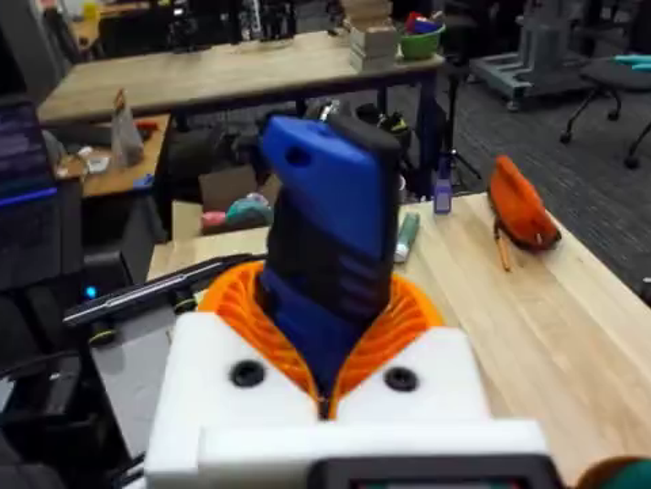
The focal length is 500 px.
The depth of the spot at pixel column 487, row 78 is 363 cm.
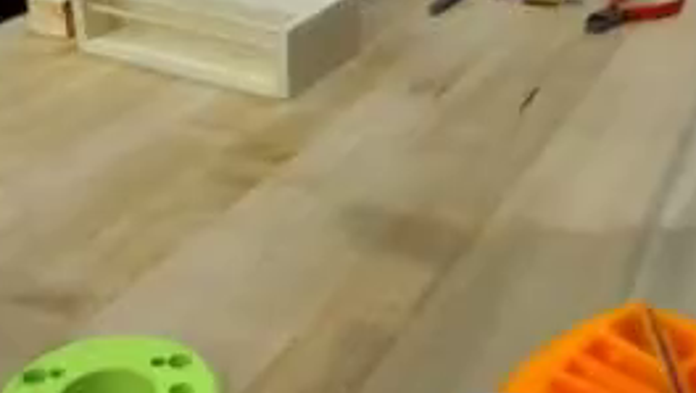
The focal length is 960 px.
The depth of the spot at pixel column 486, row 120 is 67 cm.
